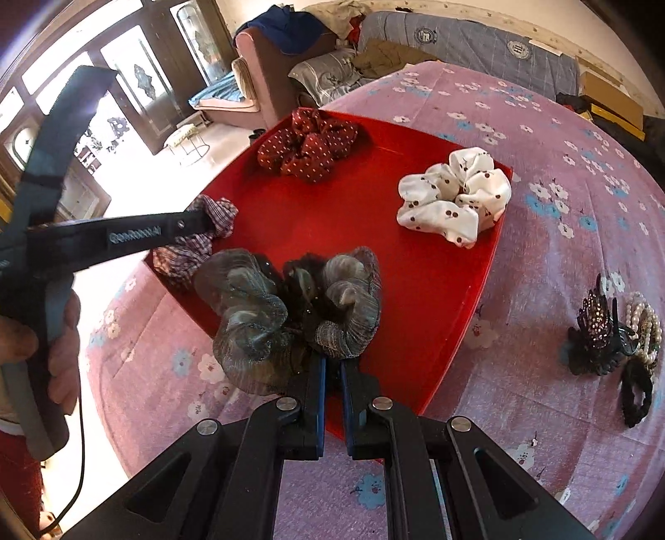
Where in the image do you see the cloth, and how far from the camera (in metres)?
[540, 232], 0.163 metres

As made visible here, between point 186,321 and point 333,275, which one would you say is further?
point 186,321

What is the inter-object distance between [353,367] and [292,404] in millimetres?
33

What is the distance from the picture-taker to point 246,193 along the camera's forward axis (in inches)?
8.97

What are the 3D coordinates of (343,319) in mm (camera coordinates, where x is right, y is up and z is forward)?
(7, -15, 114)

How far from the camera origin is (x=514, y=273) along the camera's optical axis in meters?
0.15

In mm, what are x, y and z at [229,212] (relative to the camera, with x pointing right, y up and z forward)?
(-78, 58, 186)

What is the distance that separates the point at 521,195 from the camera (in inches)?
7.21

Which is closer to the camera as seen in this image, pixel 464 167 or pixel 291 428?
pixel 291 428

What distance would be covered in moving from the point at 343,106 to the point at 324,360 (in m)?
0.34

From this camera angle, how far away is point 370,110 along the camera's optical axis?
28.0cm

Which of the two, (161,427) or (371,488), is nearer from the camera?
(371,488)

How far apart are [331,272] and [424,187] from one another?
96 mm

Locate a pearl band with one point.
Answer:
(644,324)

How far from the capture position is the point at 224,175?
0.686 ft

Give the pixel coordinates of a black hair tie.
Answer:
[636,391]

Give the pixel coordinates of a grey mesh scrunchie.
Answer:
[290,307]

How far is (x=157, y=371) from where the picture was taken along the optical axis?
168mm

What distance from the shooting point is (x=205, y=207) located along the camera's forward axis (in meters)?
0.18

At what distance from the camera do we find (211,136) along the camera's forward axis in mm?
2064

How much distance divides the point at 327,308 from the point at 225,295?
5.0 cm
